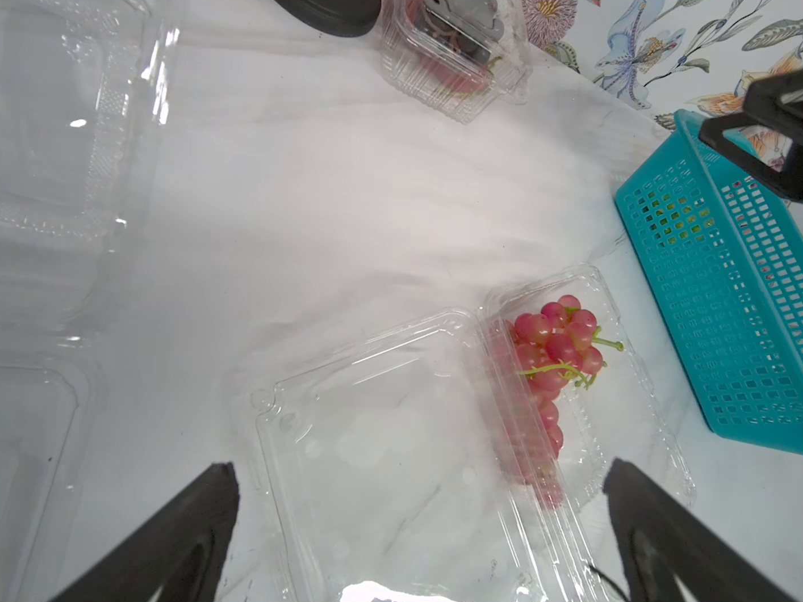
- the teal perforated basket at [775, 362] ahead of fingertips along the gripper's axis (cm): 20.5
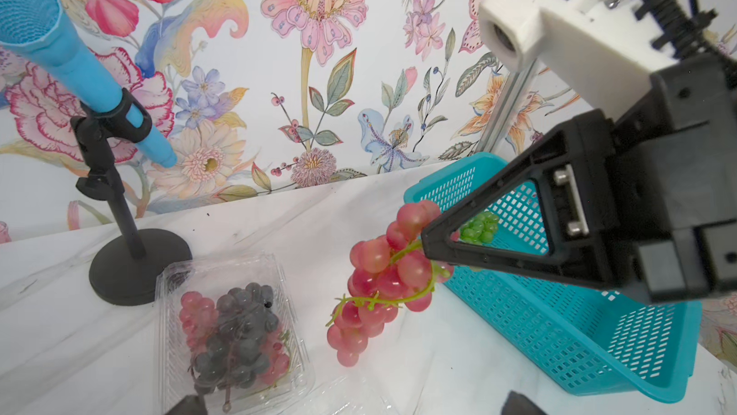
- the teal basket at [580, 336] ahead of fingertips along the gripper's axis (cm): 17.5
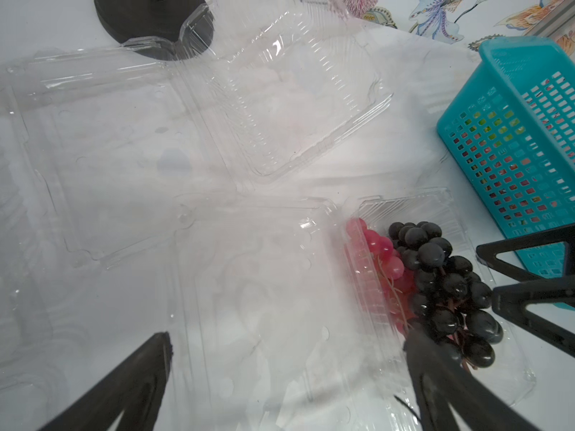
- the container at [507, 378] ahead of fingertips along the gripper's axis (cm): 8.8
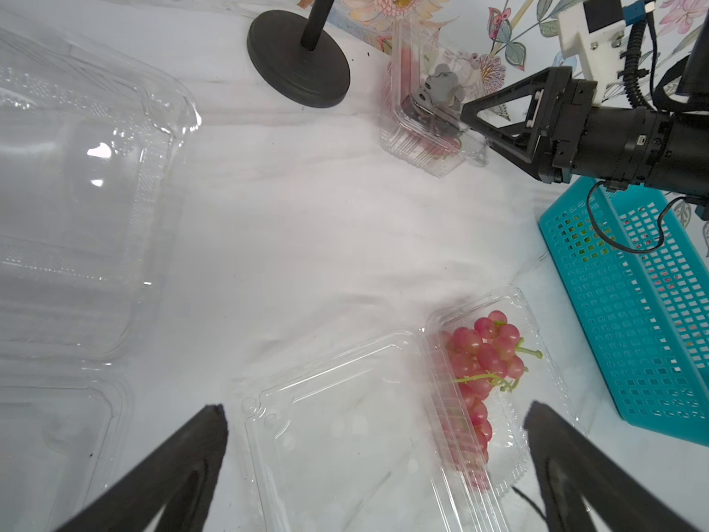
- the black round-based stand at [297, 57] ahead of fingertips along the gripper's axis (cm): 30.0
